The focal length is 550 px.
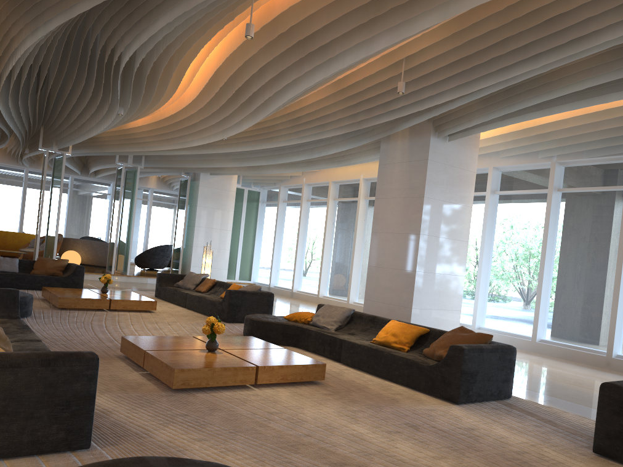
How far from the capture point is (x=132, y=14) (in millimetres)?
6367

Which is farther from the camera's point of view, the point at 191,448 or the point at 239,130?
the point at 239,130

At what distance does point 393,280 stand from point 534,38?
4922 millimetres

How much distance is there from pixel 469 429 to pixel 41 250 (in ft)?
52.9

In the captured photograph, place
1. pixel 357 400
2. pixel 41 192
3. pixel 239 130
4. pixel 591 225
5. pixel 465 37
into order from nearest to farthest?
pixel 357 400 < pixel 465 37 < pixel 591 225 < pixel 239 130 < pixel 41 192

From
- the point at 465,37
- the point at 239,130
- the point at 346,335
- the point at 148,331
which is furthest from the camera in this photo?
the point at 239,130

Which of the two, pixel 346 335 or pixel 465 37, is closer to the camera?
pixel 465 37

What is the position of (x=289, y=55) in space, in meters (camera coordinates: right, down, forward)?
(-0.28, -2.25, 7.05)

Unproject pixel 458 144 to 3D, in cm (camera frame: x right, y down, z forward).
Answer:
(256, -154, 952)

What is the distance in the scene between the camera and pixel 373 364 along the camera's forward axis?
6185mm

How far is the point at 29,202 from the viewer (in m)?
21.4

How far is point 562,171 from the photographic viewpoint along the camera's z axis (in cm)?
996

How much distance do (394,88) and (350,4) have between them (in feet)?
8.23

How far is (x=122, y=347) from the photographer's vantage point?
586 cm

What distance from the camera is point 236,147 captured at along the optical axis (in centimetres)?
1256

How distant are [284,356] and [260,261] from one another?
1325 centimetres

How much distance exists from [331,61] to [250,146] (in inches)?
227

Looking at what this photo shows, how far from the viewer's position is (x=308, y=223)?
16.6m

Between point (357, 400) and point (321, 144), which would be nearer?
point (357, 400)

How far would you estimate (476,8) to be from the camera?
5.78 m

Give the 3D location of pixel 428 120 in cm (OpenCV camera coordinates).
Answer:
(195, -188, 918)

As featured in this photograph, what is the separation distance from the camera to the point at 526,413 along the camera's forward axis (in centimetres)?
514

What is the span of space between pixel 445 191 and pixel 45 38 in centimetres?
630
